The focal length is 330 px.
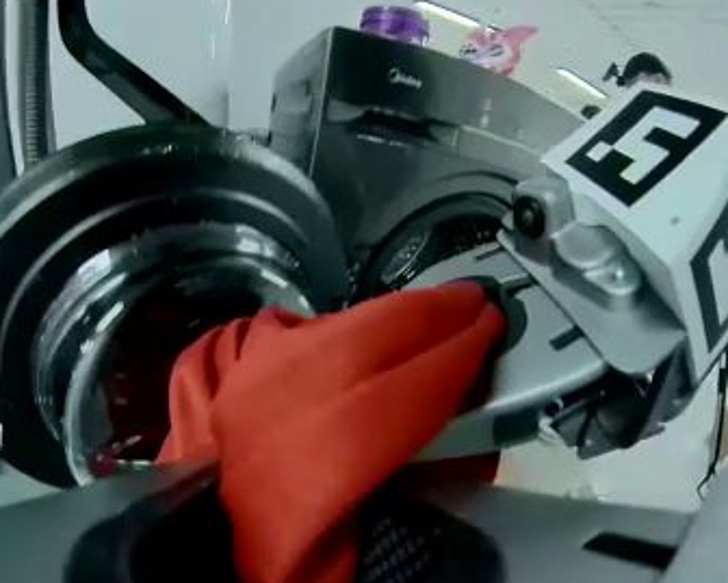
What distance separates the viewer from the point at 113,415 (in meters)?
0.185

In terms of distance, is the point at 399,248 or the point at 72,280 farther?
the point at 399,248

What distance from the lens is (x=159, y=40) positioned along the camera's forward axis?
1.114ft

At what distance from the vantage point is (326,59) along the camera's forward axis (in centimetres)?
36.1

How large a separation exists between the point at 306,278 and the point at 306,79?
1.017 feet

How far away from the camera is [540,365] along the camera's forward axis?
4.61 inches

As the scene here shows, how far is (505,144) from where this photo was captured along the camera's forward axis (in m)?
0.487

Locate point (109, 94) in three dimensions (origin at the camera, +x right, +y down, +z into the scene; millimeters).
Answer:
(-336, -286, 320)

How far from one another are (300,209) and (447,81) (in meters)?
0.287

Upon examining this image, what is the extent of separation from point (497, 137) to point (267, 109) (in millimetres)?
1403

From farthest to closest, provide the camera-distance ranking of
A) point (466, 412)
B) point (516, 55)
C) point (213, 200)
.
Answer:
1. point (516, 55)
2. point (213, 200)
3. point (466, 412)

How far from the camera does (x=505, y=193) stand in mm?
531

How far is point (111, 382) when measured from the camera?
0.598 feet

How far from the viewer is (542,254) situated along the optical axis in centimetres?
15.1

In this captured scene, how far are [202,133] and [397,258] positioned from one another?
1.193ft

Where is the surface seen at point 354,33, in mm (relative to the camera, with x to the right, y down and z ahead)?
(6, -322, 353)

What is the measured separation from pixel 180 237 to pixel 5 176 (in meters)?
0.365

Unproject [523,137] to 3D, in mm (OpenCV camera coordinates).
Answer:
(261, -236, 493)

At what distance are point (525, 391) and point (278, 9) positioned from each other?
1866 millimetres

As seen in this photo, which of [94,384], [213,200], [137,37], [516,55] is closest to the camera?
[94,384]

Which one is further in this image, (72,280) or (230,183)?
(230,183)

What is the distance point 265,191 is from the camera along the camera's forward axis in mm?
286

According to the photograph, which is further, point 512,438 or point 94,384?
point 94,384
